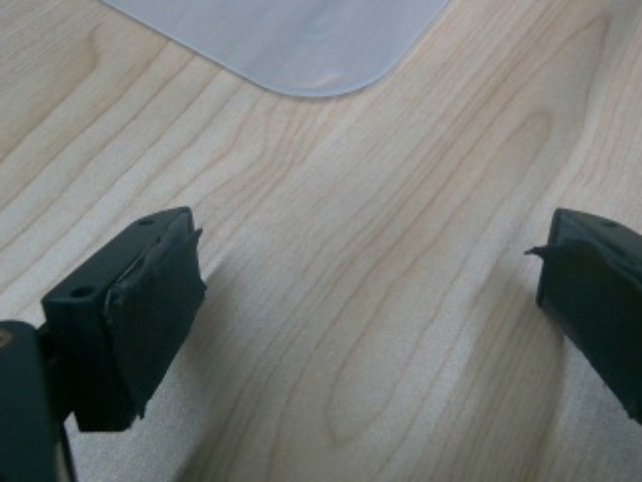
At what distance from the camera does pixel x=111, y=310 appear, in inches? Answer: Approximately 2.4 in.
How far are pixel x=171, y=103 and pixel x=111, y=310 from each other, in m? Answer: The distance is about 0.082 m.
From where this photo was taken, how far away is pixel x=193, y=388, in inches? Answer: 3.7 in or so.
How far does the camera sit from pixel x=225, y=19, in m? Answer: Depth: 0.140 m.
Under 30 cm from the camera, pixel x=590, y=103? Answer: yes
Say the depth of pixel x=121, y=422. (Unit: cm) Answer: The depth is 6.5 cm.
